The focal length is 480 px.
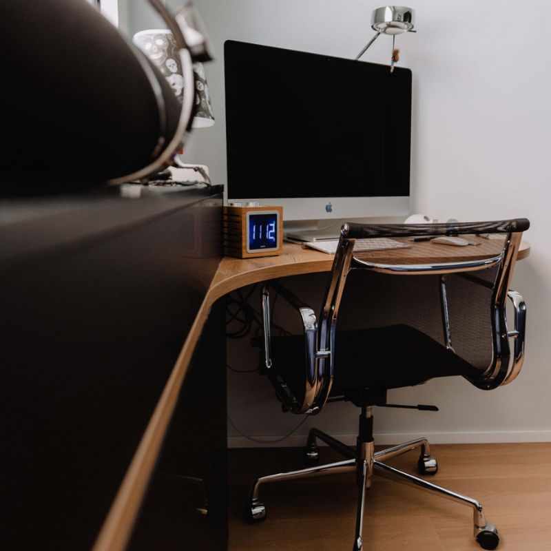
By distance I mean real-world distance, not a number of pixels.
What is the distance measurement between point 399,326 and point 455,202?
0.70 metres

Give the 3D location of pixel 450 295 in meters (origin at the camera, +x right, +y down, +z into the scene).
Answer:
(0.46, 0.05, 1.28)

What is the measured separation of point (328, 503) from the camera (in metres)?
1.54

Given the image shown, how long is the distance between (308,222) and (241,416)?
80 cm

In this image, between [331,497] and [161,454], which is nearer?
[161,454]

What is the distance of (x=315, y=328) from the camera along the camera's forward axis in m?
1.07

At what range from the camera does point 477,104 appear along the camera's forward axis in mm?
1800

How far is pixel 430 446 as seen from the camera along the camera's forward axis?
1919mm

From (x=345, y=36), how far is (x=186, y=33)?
5.55 feet

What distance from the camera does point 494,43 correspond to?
1758mm

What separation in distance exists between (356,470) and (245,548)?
394 mm

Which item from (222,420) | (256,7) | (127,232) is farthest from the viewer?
(256,7)

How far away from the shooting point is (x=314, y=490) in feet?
5.28

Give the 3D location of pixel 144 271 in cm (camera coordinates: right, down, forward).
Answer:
(-8, 0, 28)

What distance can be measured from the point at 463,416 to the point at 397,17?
1507 mm

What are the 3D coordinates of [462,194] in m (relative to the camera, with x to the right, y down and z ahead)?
(0.72, -0.31, 1.85)

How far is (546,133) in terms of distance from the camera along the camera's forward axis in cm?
180

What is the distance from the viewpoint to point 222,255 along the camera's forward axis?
1330 mm

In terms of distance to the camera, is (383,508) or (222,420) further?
(383,508)

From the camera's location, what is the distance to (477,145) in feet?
5.98

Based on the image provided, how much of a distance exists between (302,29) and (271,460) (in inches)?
62.3

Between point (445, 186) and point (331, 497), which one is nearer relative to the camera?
point (331, 497)

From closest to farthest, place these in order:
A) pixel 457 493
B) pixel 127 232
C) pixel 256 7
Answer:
pixel 127 232 < pixel 457 493 < pixel 256 7
